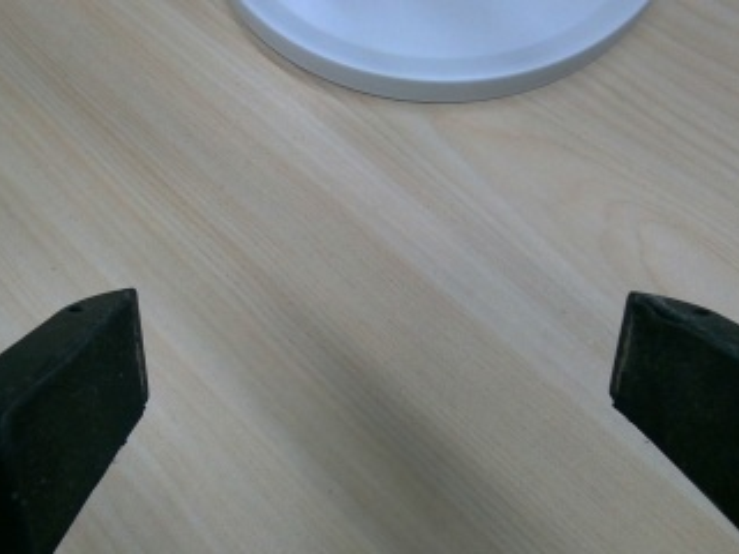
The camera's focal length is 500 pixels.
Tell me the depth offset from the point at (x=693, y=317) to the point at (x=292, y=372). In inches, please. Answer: ~3.5 inches.
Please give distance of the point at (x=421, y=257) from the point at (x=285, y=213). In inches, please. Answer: ~2.1 inches.
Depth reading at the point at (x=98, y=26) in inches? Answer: ~8.3 inches.
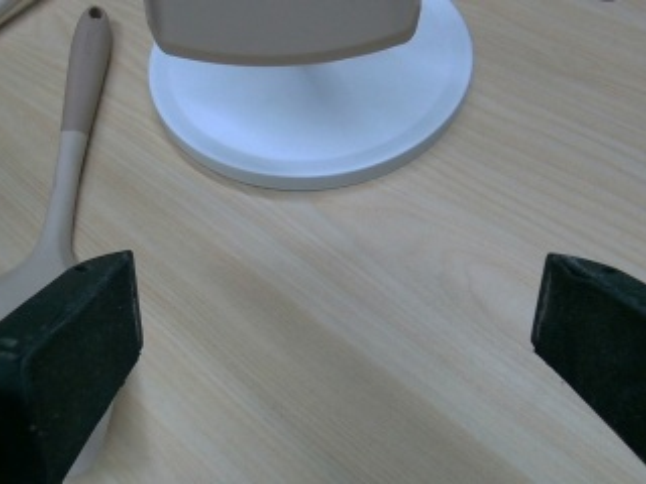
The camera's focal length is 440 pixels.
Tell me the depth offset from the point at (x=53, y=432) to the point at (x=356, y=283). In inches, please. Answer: ~6.3 inches.
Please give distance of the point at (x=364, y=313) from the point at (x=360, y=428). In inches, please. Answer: ~2.0 inches.
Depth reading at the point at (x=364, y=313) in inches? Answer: ~8.4 inches.
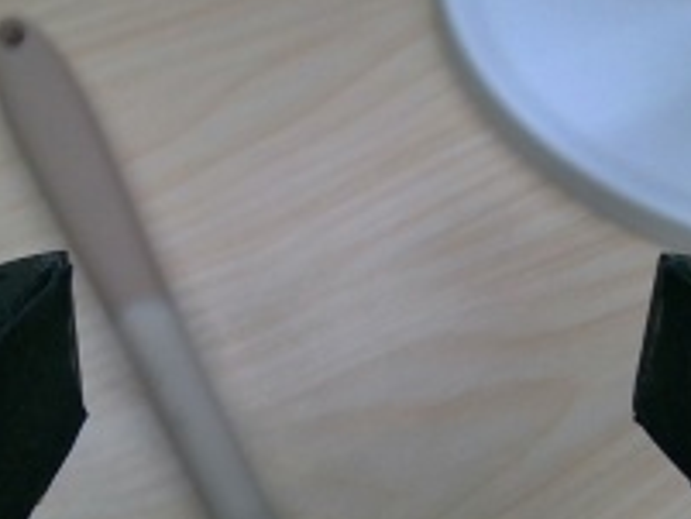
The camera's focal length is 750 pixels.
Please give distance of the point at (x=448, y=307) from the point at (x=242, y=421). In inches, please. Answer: ~2.5 inches.
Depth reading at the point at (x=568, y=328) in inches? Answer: ~8.0 inches.
